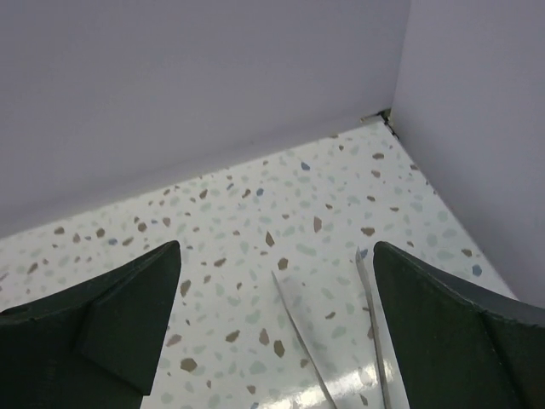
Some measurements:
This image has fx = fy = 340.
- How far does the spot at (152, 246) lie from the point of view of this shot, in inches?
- 20.1 in
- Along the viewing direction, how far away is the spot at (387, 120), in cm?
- 65.8 cm
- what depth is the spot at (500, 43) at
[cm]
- 36.2 cm
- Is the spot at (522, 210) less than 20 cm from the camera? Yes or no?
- no
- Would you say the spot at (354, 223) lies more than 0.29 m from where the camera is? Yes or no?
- yes
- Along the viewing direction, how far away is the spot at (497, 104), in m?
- 0.391 m
